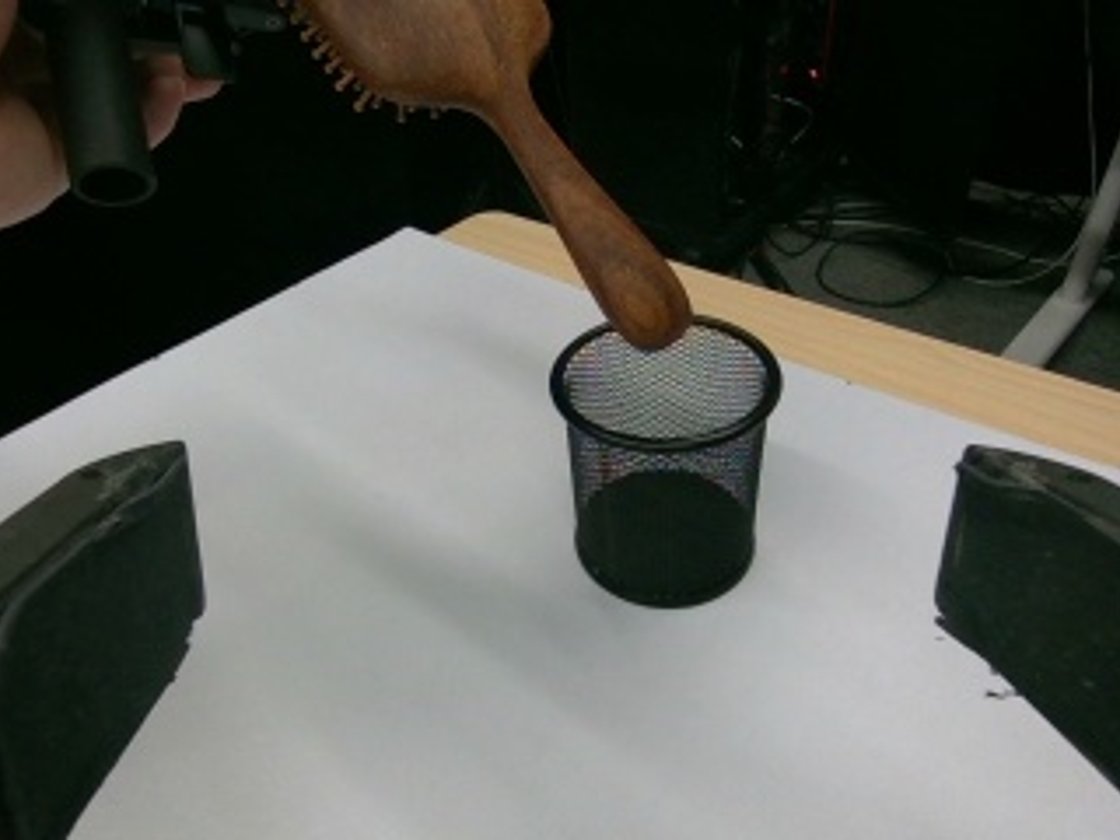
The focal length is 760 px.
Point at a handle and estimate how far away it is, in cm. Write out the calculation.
Location: (631, 281)
Opposite edges: (506, 95), (671, 342)
Size in the image = √((671 - 506)² + (342 - 95)²) = 297 px
Actual size ≈ 10.0 cm
Distance = focal length · actual size / size in the image = 760 · 10.0 / 297 = 25.6 cm
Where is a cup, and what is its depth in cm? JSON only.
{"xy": [666, 411], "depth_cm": 34.9}
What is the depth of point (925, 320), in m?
1.56
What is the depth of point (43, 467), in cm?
46.7
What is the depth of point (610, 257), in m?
0.25
